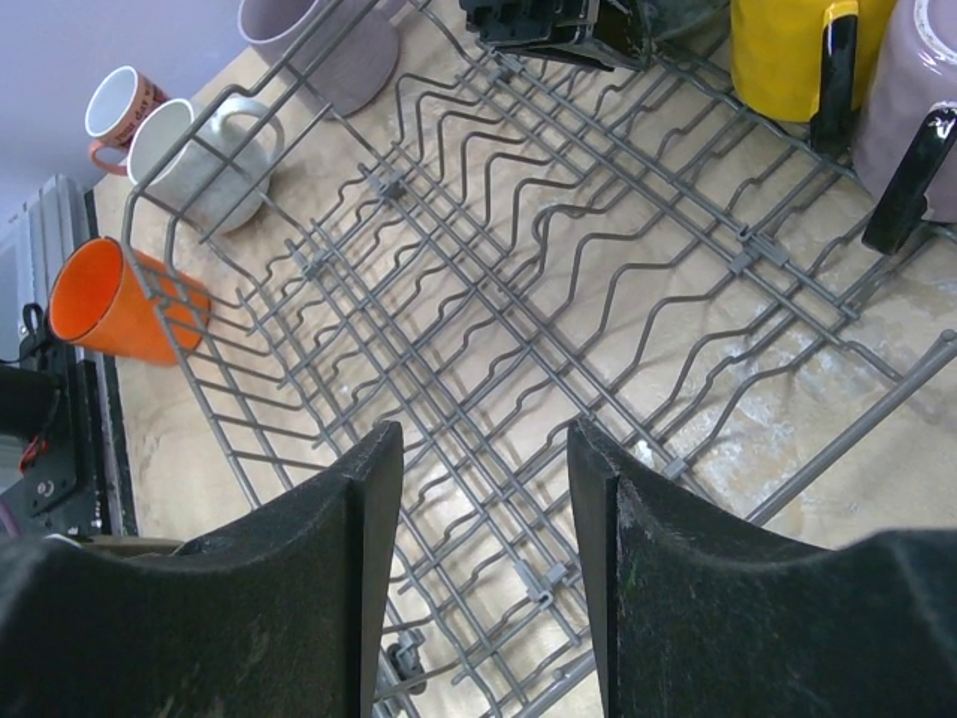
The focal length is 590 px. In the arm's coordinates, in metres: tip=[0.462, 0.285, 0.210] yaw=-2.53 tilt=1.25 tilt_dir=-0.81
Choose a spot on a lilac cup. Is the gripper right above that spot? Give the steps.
Lilac cup: at (356, 68)
Where the gripper would land: (638, 498)
Gap right in the image ≈ -0.183 m
Gap up in the image ≈ 0.338 m
Image right, in the arm's axes = (cos(yaw), sin(yaw)) = (cos(-2.53), sin(-2.53)) = (-0.819, -0.574)
Image up, in the arm's axes = (-sin(yaw), cos(yaw)) = (0.574, -0.819)
Move = gap right * image right + gap up * image up = -0.183 * (-0.819, -0.574) + 0.338 * (0.574, -0.819) = (0.344, -0.172) m
Goal = tip + move = (0.462, 0.285) + (0.344, -0.172) = (0.806, 0.113) m
Distance to move = sqrt(0.344^2 + (-0.172)^2) = 0.385 m
Lined up (within 0.02 m)? 0.385 >= 0.02, so no
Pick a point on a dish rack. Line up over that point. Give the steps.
Dish rack: at (536, 253)
Where the gripper would land: (638, 498)
Gap right in the image ≈ -0.052 m
Gap up in the image ≈ 0.159 m
Image right, in the arm's axes = (cos(yaw), sin(yaw)) = (cos(-2.53), sin(-2.53)) = (-0.819, -0.574)
Image up, in the arm's axes = (-sin(yaw), cos(yaw)) = (0.574, -0.819)
Move = gap right * image right + gap up * image up = -0.052 * (-0.819, -0.574) + 0.159 * (0.574, -0.819) = (0.134, -0.100) m
Goal = tip + move = (0.462, 0.285) + (0.134, -0.100) = (0.596, 0.185) m
Distance to move = sqrt(0.134^2 + (-0.100)^2) = 0.167 m
Lined up before moving (within 0.02 m)? 0.167 >= 0.02, so no
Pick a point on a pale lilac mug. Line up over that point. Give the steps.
Pale lilac mug: at (905, 163)
Where the gripper would land: (638, 498)
Gap right in the image ≈ 0.134 m
Gap up in the image ≈ 0.120 m
Image right, in the arm's axes = (cos(yaw), sin(yaw)) = (cos(-2.53), sin(-2.53)) = (-0.819, -0.574)
Image up, in the arm's axes = (-sin(yaw), cos(yaw)) = (0.574, -0.819)
Move = gap right * image right + gap up * image up = 0.134 * (-0.819, -0.574) + 0.120 * (0.574, -0.819) = (-0.041, -0.175) m
Goal = tip + move = (0.462, 0.285) + (-0.041, -0.175) = (0.421, 0.110) m
Distance to move = sqrt((-0.041)^2 + (-0.175)^2) = 0.180 m
Lined up before moving (within 0.02 m)? 0.180 >= 0.02, so no
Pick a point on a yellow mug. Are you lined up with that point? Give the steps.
Yellow mug: at (802, 53)
Where the gripper would land: (638, 498)
Gap right in the image ≈ 0.110 m
Gap up in the image ≈ 0.198 m
Image right, in the arm's axes = (cos(yaw), sin(yaw)) = (cos(-2.53), sin(-2.53)) = (-0.819, -0.574)
Image up, in the arm's axes = (-sin(yaw), cos(yaw)) = (0.574, -0.819)
Move = gap right * image right + gap up * image up = 0.110 * (-0.819, -0.574) + 0.198 * (0.574, -0.819) = (0.024, -0.225) m
Goal = tip + move = (0.462, 0.285) + (0.024, -0.225) = (0.486, 0.060) m
Distance to move = sqrt(0.024^2 + (-0.225)^2) = 0.226 m
Lined up (within 0.02 m)? 0.226 >= 0.02, so no
